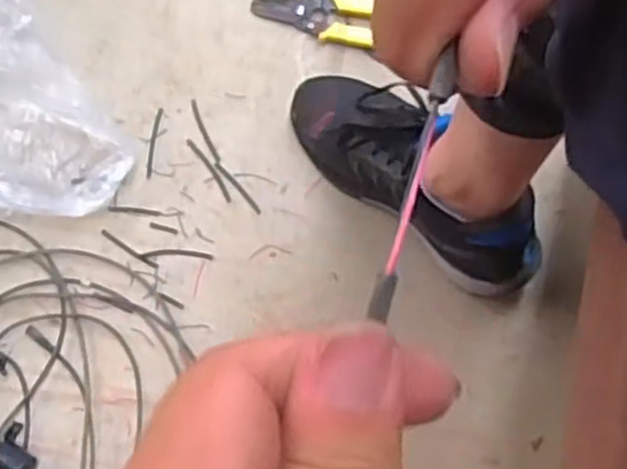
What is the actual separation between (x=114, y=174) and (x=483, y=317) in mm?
387

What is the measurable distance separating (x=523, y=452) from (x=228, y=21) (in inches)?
21.04

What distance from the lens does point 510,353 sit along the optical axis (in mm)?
746

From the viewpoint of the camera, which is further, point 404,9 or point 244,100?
point 244,100

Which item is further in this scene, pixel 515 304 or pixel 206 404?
pixel 515 304

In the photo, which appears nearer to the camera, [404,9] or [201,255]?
[404,9]

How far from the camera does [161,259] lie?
0.741 m

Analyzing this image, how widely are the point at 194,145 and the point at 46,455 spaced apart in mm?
345

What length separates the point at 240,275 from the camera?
73.2 cm

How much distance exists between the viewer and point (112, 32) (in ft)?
2.643

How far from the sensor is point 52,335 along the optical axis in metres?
0.708

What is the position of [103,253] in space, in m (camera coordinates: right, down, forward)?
(-0.210, 0.019, 0.738)

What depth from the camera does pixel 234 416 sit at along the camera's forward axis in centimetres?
12.3

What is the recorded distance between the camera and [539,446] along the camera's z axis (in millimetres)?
730

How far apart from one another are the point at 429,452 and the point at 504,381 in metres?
0.106

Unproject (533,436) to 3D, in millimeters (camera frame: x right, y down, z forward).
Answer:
(210, 195, 732)

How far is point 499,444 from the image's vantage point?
2.387ft

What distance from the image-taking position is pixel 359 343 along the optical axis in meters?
0.127

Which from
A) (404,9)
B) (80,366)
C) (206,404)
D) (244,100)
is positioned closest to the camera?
(206,404)

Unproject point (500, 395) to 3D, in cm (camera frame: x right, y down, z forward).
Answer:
(18.1, 15.7, 74.3)

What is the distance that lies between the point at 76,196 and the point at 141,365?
0.181m

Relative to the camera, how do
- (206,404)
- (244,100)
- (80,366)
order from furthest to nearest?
(244,100) → (80,366) → (206,404)

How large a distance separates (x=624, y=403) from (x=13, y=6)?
0.641 metres
